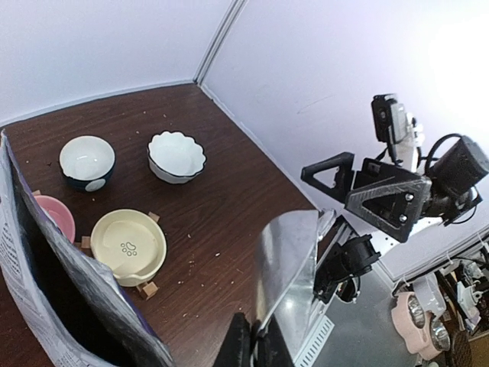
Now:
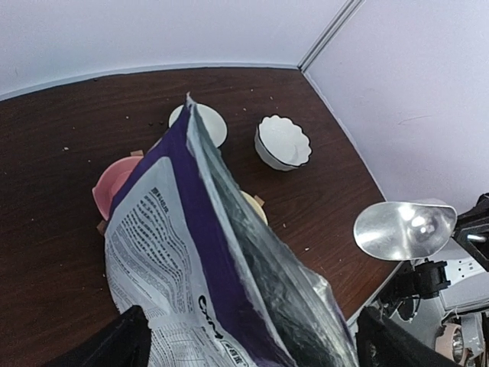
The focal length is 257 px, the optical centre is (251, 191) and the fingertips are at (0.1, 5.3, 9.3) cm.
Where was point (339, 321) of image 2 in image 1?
[133, 306]
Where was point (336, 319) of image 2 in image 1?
[129, 305]
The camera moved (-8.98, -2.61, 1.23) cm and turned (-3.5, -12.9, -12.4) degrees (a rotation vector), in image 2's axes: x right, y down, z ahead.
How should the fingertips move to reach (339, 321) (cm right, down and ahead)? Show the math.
In image 1: (133, 306)
Lens distortion: too large to triangulate
Depth by eye ≈ 11.2 cm
Right of the camera ≈ 4.4 cm
Down from the camera ≈ 6.5 cm
From the fingertips = (right, down, depth) − fingertips = (4.4, 6.5, 11.2) − (0.1, 5.3, 9.3) = (4.3, 1.2, 1.9) cm
Is that point where the fingertips would close? no
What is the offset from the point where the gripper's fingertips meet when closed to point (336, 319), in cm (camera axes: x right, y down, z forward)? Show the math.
In image 1: (129, 305)
Lens distortion: too large to triangulate
Depth by eye ≈ 11.2 cm
Right of the camera ≈ 4.2 cm
Down from the camera ≈ 6.4 cm
From the fingertips = (right, down, depth) − fingertips = (4.2, 6.4, 11.2) − (0.1, 5.3, 9.3) = (4.1, 1.1, 1.9) cm
Is that point where the fingertips would close? maybe
